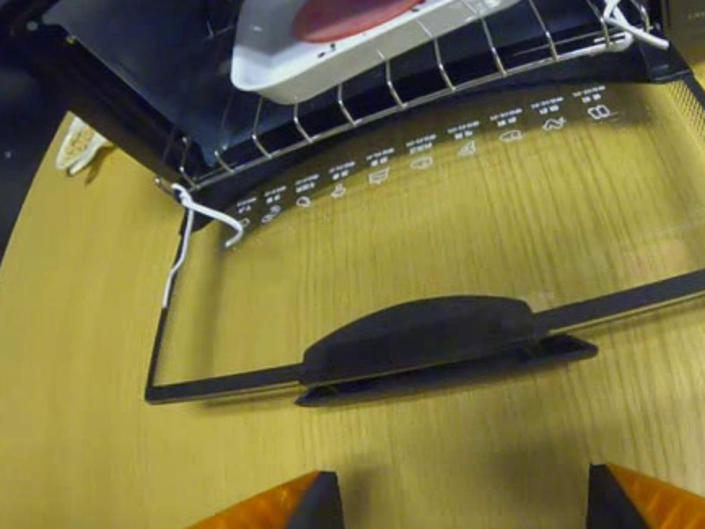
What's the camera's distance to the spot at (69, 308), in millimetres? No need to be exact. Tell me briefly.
Estimated at 405 mm.
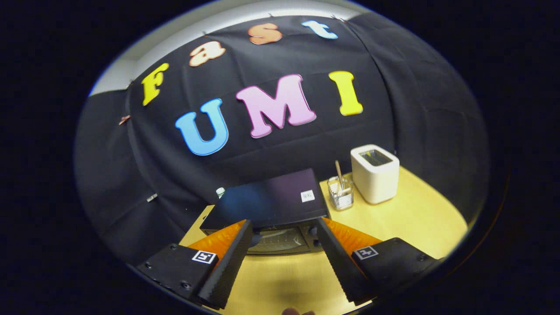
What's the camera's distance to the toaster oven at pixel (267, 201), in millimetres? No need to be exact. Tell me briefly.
Estimated at 324 mm.
